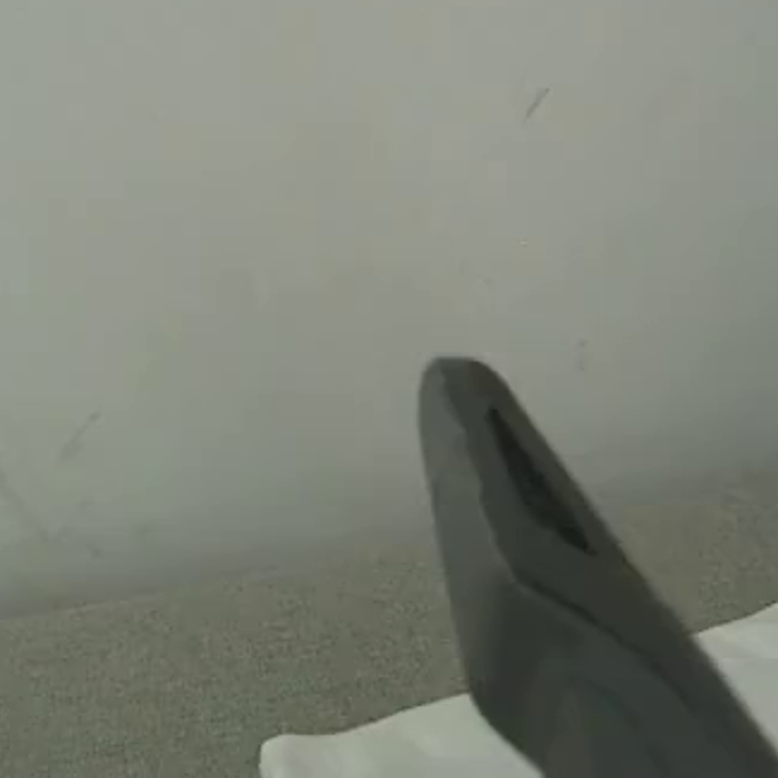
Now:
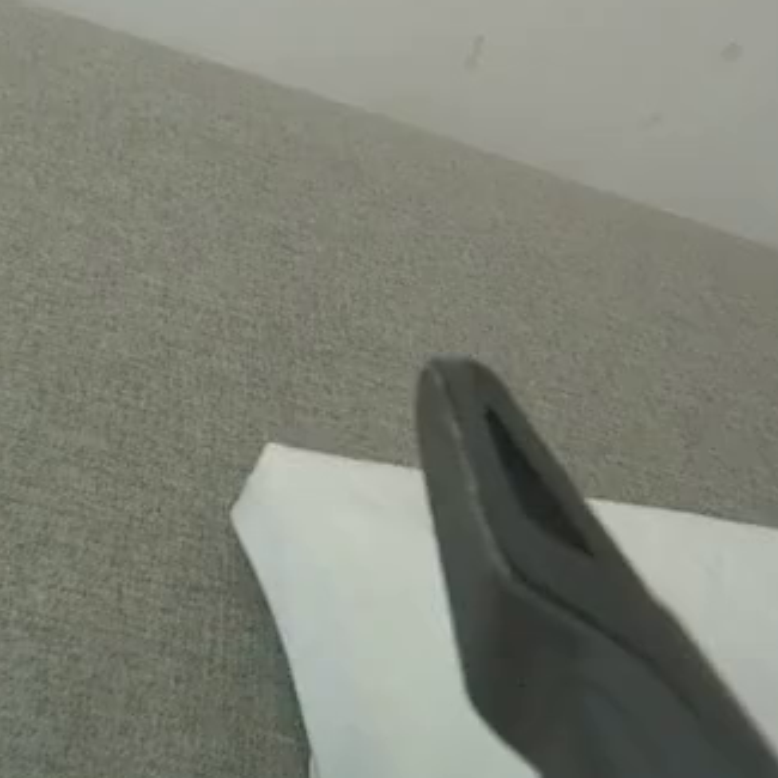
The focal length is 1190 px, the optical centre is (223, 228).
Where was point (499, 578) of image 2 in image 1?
on the gripper
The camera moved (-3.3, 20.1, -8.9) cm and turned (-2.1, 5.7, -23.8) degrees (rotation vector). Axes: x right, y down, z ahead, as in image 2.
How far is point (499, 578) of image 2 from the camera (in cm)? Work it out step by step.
Match in image 1: it moves with the camera, so can't triangulate
Depth ≈ 7.9 cm
